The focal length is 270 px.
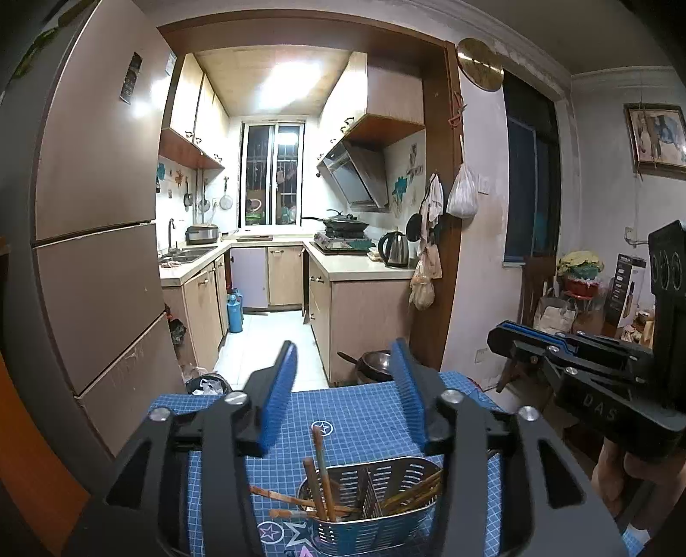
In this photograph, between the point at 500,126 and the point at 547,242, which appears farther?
the point at 547,242

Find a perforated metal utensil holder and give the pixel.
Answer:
[378, 503]

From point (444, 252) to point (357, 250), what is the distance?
84.2 cm

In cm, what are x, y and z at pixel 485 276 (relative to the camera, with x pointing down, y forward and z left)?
(-1.6, 129.3, -77.7)

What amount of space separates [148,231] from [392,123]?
1368mm

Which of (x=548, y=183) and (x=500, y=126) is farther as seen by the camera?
(x=548, y=183)

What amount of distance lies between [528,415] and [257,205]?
3372mm

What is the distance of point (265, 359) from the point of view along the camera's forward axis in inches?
76.62

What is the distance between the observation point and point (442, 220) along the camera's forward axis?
4.035ft

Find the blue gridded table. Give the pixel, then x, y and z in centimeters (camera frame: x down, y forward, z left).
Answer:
[357, 413], at (27.6, 49.3, -2.8)

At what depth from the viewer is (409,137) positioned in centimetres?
155.0

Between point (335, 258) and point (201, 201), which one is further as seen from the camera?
point (201, 201)

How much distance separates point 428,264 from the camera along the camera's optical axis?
1289 mm

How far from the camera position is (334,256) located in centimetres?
185.5

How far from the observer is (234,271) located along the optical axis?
2642 mm

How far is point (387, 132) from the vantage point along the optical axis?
1538mm

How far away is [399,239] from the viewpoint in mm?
1562

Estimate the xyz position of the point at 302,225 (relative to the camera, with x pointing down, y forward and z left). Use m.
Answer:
(-0.667, 3.251, 0.510)

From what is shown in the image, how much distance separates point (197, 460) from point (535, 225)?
207.4cm

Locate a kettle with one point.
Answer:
[396,249]
